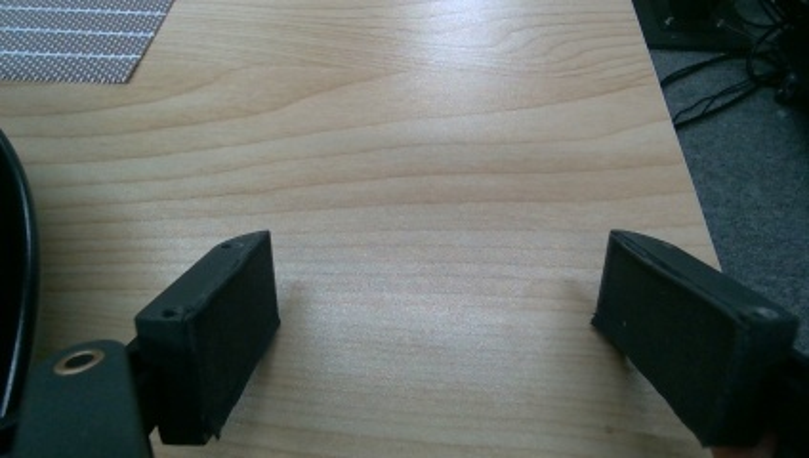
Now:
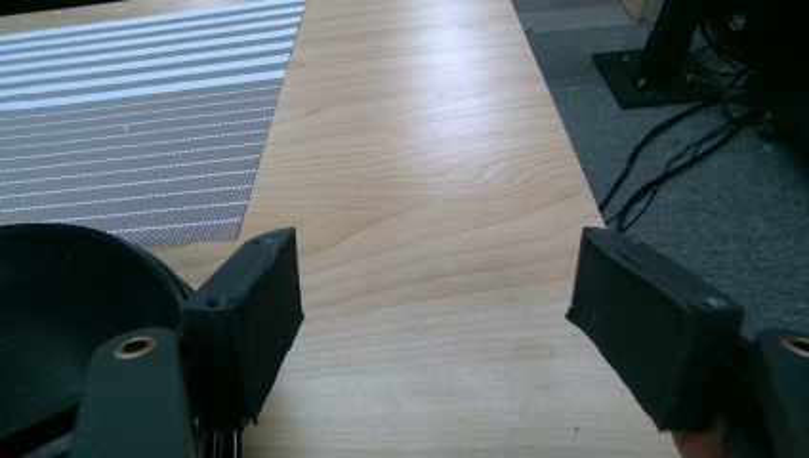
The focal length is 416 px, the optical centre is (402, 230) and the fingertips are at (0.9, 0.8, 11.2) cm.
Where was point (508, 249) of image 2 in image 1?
[531, 147]
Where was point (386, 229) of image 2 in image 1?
[353, 98]
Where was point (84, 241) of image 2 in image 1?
out of view
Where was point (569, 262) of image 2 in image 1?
[618, 177]
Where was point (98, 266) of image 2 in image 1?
out of view
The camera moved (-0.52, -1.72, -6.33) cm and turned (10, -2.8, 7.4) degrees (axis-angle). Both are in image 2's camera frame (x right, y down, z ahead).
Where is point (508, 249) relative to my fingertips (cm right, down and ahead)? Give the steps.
Match in image 1: (531, 147)
Lens distortion: small
Without the rotation = (531, 147) rotated by (-10, 2.8, -7.4) degrees = (543, 203)
Parallax in y = 203 - 249 = -46 px
Pixels from centre = 203 - 230 = -27 px
Depth = (focal length * move down - pixels from centre * move ahead) / parallax = (416 * (-1.72) - (-27) * (-6.33)) / (-46) = (-715.52 - 170.91) / (-46) = -886.43 / (-46) = 19.3 cm
Right of the camera = (x - centre x) * depth / focal length = (508 - 402) * 19.3 / 416 = 4.9 cm
Down from the camera = (y - centre y) * depth / focal length = (249 - 230) * 19.3 / 416 = 0.9 cm
From the fingertips = (right, down, depth) - fingertips = (4.9, 0.9, 19.3) - (0.9, 0.8, 11.2) = (4.0, 0.1, 8.1) cm
Would the fingertips close on that exact spot? no
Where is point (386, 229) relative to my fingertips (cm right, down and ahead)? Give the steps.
Match in image 1: (353, 98)
Lens distortion: small
Without the rotation = (353, 98) rotated by (-10, 2.8, -7.4) degrees = (364, 180)
Parallax in y = 180 - 229 = -49 px
Pixels from centre = 180 - 230 = -50 px
Depth = (focal length * move down - pixels from centre * move ahead) / parallax = (416 * (-1.72) - (-50) * (-6.33)) / (-49) = (-715.52 - 316.5) / (-49) = -1032.02 / (-49) = 21.1 cm
Right of the camera = (x - centre x) * depth / focal length = (386 - 402) * 21.1 / 416 = -0.8 cm
Down from the camera = (y - centre y) * depth / focal length = (229 - 230) * 21.1 / 416 = -0.1 cm
From the fingertips = (right, down, depth) - fingertips = (-0.8, -0.1, 21.1) - (0.9, 0.8, 11.2) = (-1.7, -0.9, 9.9) cm
Would the fingertips close on that exact spot? no
